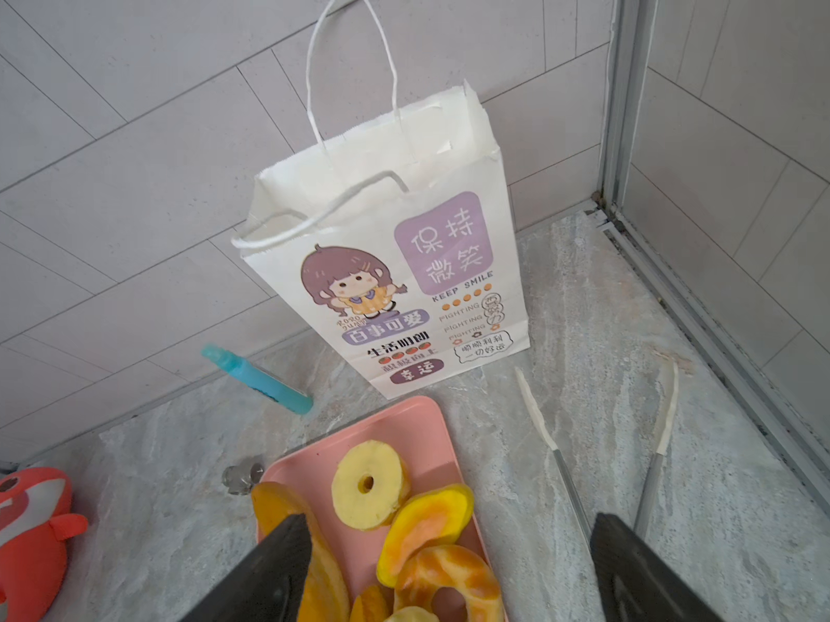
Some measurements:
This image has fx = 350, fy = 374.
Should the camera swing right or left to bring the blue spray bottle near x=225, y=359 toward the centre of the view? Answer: left
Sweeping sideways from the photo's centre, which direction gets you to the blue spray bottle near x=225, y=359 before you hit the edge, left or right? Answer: left
